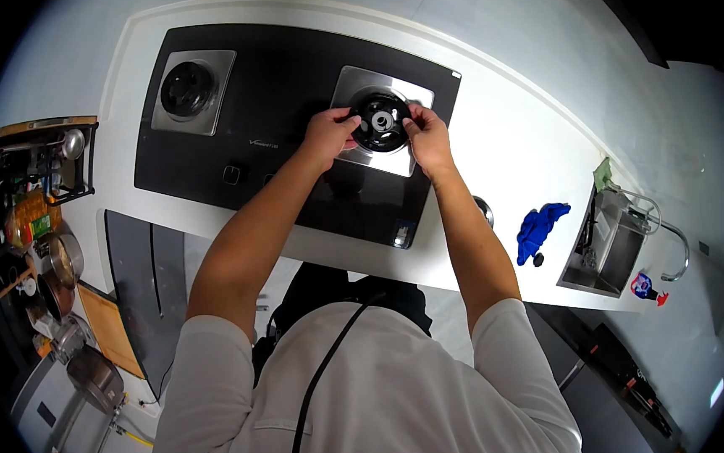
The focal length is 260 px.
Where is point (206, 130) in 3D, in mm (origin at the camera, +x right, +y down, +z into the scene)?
(-339, -214, 464)

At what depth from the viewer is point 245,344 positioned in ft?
0.785

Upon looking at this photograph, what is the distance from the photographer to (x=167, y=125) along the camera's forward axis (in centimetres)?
43.9

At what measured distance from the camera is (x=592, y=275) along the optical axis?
3.076 feet

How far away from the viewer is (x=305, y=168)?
0.381 metres

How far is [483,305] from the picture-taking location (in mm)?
344

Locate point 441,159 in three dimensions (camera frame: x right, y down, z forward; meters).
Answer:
(0.136, -0.115, 0.417)

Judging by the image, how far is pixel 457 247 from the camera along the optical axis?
0.395m

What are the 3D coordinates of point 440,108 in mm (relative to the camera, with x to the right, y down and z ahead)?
(166, -256, 497)

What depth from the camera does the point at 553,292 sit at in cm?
72.0

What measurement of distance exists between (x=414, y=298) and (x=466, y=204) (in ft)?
1.393

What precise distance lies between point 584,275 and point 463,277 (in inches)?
44.16

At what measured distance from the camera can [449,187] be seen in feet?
1.324

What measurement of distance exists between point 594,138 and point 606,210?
53.3 cm

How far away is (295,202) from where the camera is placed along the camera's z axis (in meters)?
0.375
